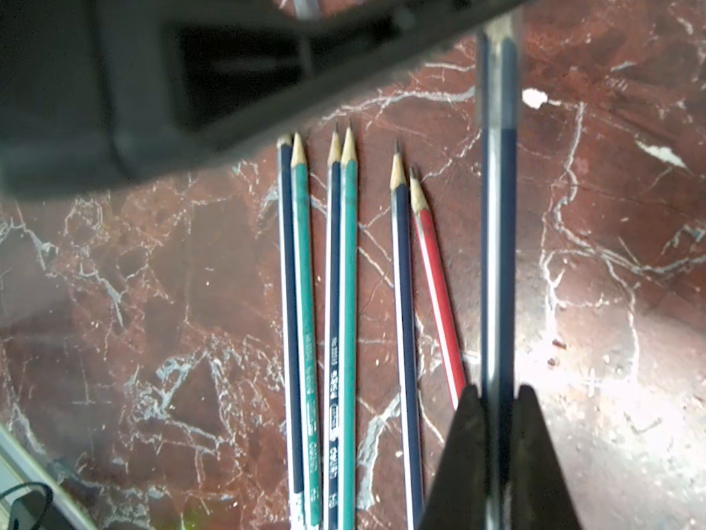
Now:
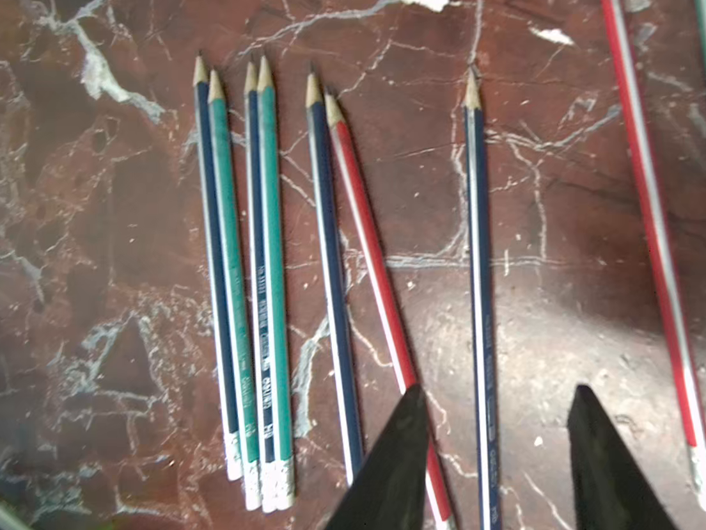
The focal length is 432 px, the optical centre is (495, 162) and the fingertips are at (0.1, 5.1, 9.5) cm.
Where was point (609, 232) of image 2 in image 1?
out of view
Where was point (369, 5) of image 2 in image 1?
[461, 90]
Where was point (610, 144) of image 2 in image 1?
out of view
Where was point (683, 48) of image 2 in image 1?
out of view
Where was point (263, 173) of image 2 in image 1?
[342, 245]
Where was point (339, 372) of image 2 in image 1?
[408, 455]
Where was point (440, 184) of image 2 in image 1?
[525, 288]
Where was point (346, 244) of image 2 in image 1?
[422, 330]
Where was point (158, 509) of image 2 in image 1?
out of view
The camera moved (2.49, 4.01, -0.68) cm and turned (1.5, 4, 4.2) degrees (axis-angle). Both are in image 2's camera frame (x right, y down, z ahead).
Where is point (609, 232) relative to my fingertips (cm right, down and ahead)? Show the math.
Same point in image 1: out of view, so can't triangulate
Depth ≈ 15.0 cm
Right of the camera = (x - centre x) · depth / focal length = (609 - 495) · 15.0 / 432 = 4.0 cm
Down from the camera = (y - centre y) · depth / focal length = (232 - 162) · 15.0 / 432 = 2.4 cm
Offset = (right, down, depth) - fingertips = (4.0, 2.4, 15.0) - (0.1, 5.1, 9.5) = (3.9, -2.7, 5.5) cm
Between the fingers? no
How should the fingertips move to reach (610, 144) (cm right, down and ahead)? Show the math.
Same point in image 1: out of view, so can't triangulate
Depth ≈ 15.0 cm
Right of the camera = (x - centre x) · depth / focal length = (610 - 495) · 15.0 / 432 = 4.0 cm
Down from the camera = (y - centre y) · depth / focal length = (144 - 162) · 15.0 / 432 = -0.6 cm
Offset = (right, down, depth) - fingertips = (4.0, -0.6, 15.0) - (0.1, 5.1, 9.5) = (3.9, -5.7, 5.5) cm
Between the fingers? no
